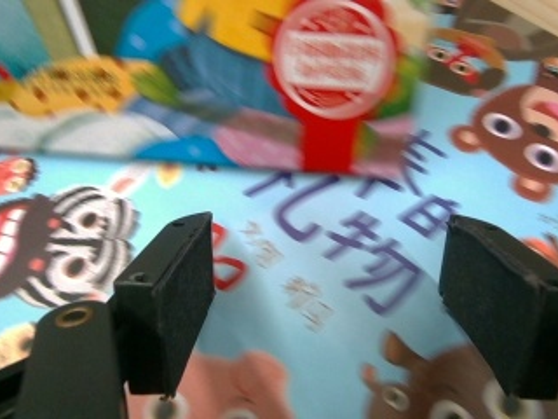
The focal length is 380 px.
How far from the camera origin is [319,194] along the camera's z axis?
122mm

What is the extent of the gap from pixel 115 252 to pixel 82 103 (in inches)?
2.05

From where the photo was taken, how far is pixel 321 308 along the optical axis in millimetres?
104

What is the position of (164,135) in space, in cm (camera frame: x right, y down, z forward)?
(-3.7, -2.4, 12.6)

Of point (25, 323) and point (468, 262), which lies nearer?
point (468, 262)

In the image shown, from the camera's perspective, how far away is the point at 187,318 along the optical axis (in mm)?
68

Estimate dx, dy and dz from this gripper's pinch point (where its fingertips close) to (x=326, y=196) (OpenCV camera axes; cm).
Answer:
(0.3, -1.1, 0.9)

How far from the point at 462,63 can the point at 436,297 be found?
103 mm

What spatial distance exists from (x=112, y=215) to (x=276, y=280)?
5.6 cm

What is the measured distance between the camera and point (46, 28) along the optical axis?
0.385ft

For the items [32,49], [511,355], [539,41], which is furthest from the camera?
[539,41]

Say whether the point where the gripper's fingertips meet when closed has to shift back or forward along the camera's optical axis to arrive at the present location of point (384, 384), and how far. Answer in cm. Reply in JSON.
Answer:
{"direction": "back", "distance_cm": 1.9}

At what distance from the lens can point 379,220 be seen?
0.383ft

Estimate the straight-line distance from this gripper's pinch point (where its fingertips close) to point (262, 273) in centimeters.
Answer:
2.1

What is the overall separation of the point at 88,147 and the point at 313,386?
0.10 meters

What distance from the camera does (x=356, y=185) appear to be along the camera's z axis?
0.12 m

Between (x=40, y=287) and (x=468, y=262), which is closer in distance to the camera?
(x=468, y=262)

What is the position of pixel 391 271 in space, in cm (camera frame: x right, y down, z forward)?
(3.2, 1.8, 10.8)

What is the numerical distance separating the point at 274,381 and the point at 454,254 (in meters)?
0.05

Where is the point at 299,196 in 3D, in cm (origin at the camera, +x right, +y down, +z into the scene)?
(0.7, -0.4, 12.2)

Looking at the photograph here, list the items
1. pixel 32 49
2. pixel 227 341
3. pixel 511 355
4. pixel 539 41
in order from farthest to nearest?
pixel 539 41
pixel 32 49
pixel 227 341
pixel 511 355

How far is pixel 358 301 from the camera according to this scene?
4.10 inches

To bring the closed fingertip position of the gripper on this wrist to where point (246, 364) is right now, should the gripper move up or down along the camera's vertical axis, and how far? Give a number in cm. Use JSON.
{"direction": "down", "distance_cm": 3.3}

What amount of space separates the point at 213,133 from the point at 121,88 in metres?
0.03

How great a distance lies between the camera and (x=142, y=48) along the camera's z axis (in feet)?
0.38

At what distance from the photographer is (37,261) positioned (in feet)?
0.37

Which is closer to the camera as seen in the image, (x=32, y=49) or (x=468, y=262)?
(x=468, y=262)
